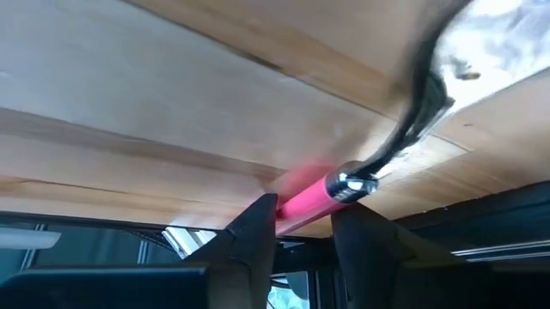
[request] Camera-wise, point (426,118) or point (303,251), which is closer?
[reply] point (426,118)
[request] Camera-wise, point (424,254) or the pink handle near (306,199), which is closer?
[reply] point (424,254)
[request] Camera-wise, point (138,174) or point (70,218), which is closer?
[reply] point (138,174)
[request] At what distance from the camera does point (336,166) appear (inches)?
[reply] 3.3 in
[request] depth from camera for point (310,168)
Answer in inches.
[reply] 3.4 in
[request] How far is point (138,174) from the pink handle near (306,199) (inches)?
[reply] 2.1 in
